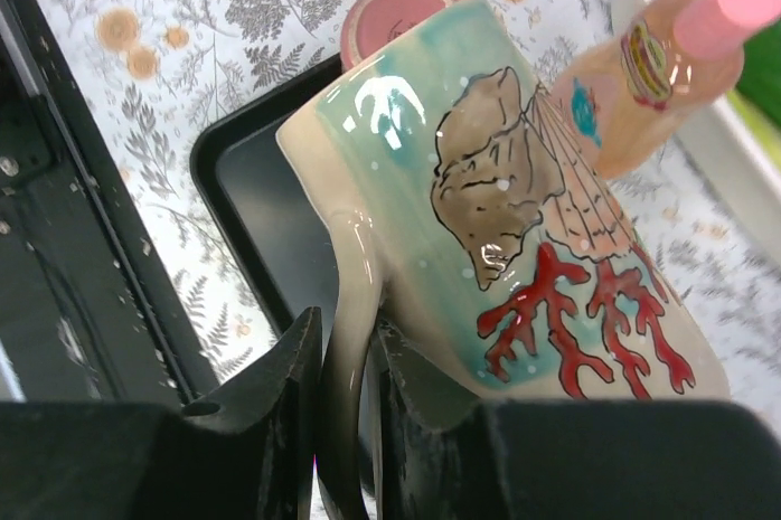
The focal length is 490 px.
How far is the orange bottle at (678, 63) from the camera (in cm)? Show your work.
Real size ≈ 5.8 cm
Edge pixels: (639, 16), (711, 101)
Apparent size = √((711 − 639)² + (101 − 16)²) = 111 px
Depth = focal length × real size ÷ apparent size = 490 × 5.8 ÷ 111 = 25.6 cm
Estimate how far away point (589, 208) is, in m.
0.125
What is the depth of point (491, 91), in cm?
11.7
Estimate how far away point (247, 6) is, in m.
0.435
